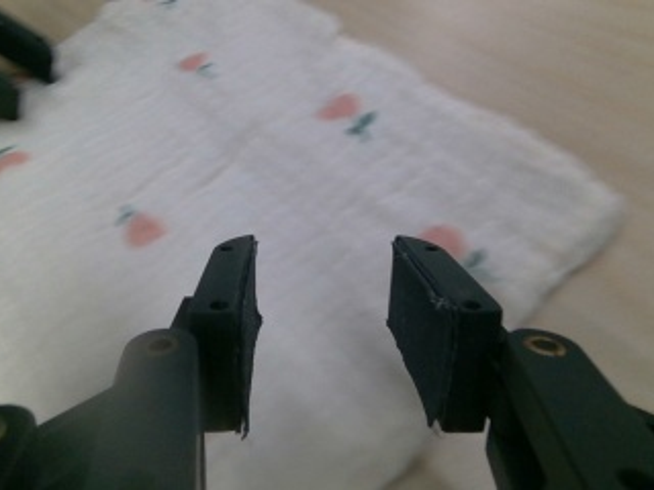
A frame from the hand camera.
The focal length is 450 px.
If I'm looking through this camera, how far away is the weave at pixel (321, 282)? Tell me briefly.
In this image, the depth of the weave at pixel (321, 282) is roughly 14.9 centimetres.

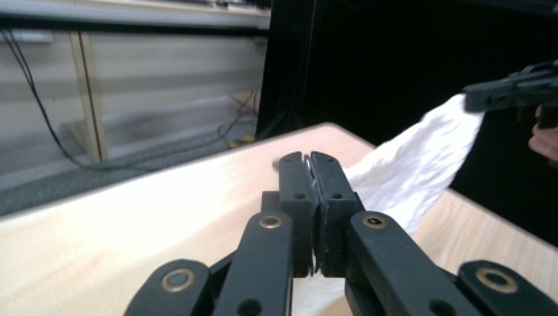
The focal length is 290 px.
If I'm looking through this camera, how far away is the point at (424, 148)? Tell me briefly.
In this image, the depth of the point at (424, 148) is roughly 26.5 centimetres.

